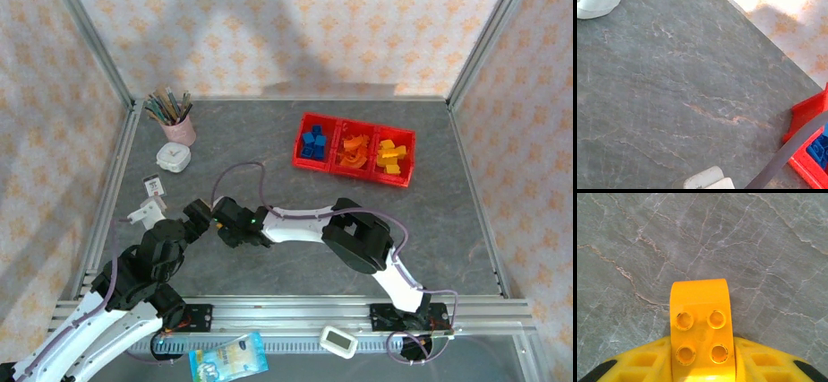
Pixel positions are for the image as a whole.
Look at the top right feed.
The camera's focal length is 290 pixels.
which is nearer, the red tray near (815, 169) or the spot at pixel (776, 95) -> red tray near (815, 169)
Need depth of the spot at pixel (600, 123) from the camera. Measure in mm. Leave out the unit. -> 303
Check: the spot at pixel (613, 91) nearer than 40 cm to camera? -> Yes
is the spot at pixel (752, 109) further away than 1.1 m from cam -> No
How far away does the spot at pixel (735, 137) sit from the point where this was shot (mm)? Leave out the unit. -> 434
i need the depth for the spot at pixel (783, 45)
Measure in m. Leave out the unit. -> 0.686
